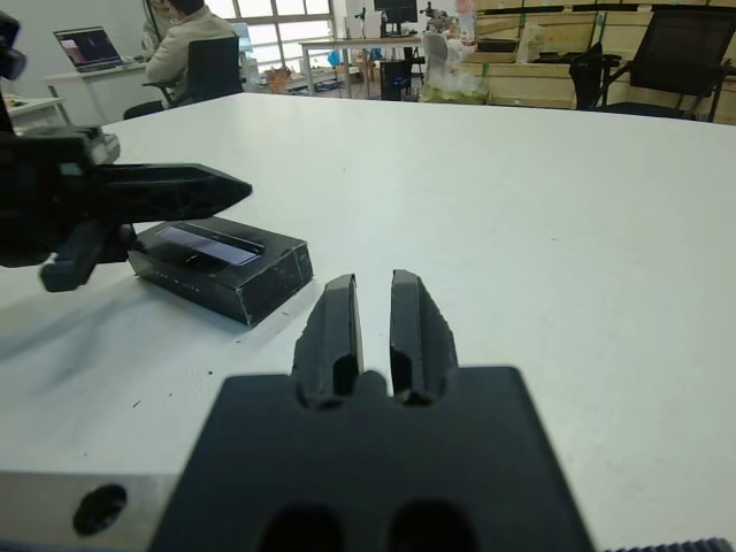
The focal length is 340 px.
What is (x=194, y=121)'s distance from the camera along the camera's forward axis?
655 millimetres

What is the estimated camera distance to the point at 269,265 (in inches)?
7.54

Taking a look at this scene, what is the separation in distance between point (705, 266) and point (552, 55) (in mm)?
2680

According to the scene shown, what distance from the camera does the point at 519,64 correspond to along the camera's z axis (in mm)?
2124

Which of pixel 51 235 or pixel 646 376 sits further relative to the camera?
pixel 51 235

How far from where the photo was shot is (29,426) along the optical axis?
143 millimetres

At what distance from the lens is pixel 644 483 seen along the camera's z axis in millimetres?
112

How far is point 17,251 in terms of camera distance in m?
0.17

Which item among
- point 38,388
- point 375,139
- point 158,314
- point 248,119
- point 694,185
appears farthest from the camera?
point 248,119

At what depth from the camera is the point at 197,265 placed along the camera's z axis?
0.20 metres

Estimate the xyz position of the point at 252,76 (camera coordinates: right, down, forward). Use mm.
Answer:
(-1298, -2226, 3457)

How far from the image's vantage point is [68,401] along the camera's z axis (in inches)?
6.00

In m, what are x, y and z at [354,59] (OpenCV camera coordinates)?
(-0.276, -2.576, 3.713)

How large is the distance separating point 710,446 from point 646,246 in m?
0.15

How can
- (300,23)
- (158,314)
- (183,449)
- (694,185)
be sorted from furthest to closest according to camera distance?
(300,23) → (694,185) → (158,314) → (183,449)

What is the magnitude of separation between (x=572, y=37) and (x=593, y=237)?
2647 mm

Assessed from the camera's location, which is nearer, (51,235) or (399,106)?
(51,235)

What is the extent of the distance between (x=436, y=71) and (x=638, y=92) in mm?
1209

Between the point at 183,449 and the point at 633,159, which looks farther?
the point at 633,159

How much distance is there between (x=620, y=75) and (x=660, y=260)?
224.9cm

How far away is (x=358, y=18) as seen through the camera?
3383 millimetres

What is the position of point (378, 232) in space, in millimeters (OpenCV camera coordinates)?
(-1, -49, 265)

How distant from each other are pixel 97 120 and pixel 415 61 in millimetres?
2702
